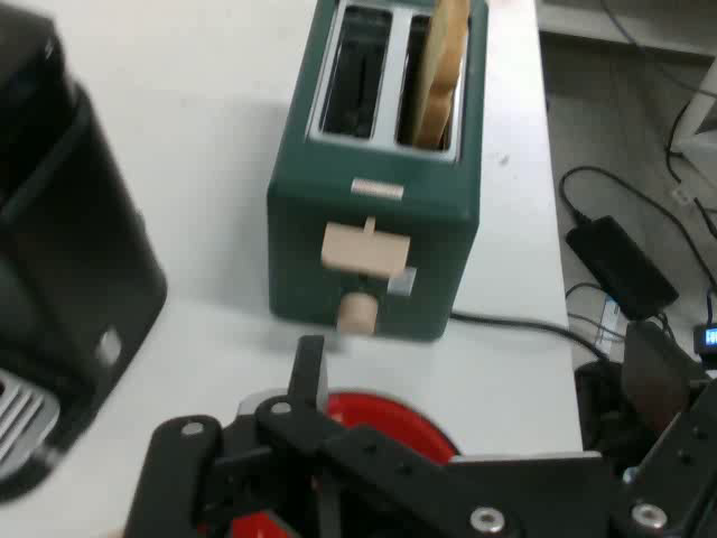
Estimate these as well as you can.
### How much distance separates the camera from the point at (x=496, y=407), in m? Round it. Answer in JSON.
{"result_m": 0.49}

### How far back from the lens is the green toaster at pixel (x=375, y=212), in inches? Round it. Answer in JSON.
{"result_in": 15}

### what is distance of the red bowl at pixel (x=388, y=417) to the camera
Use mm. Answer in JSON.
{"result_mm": 449}

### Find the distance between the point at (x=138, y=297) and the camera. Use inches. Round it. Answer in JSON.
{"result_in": 18}

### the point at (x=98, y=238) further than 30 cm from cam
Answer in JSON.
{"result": true}

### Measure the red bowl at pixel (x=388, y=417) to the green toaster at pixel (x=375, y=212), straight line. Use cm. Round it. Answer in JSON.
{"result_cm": 15}

